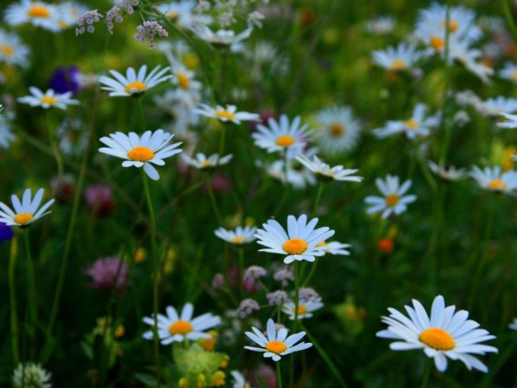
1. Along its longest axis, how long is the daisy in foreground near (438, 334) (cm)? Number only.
4.8
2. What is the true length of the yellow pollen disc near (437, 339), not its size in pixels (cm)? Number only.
1.4
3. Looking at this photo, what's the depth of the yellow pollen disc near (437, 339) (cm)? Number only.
40.6
